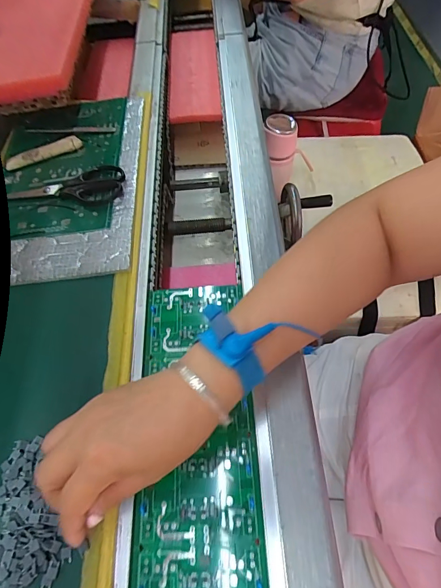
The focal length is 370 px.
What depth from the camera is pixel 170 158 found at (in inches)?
23.03

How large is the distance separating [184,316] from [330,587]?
234 millimetres

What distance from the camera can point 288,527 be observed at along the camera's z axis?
0.865 feet

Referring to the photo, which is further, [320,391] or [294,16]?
[294,16]

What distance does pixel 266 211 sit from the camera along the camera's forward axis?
0.417 metres

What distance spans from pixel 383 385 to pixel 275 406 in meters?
0.139

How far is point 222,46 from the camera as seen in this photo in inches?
24.46

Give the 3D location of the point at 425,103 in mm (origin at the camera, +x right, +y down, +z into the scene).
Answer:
(556, -514, 1015)

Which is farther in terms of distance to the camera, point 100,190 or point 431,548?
point 100,190

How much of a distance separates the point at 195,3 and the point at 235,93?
19.90 inches

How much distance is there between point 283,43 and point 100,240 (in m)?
0.770

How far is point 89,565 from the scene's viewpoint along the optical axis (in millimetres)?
257

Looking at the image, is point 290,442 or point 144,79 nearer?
point 290,442

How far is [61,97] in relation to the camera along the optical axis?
483mm

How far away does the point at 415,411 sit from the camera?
337mm

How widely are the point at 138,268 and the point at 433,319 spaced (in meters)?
0.329

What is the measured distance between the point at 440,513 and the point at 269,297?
0.607 ft

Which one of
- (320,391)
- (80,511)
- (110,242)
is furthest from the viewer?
(320,391)

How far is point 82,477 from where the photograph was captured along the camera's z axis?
0.709ft

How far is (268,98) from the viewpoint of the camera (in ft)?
3.069

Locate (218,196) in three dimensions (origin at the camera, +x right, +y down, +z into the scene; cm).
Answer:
(-0.3, -15.2, 58.4)

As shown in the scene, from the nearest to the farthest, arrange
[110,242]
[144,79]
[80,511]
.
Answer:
[80,511] < [110,242] < [144,79]

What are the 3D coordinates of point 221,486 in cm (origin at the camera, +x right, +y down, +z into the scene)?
(0.1, 14.9, 28.9)
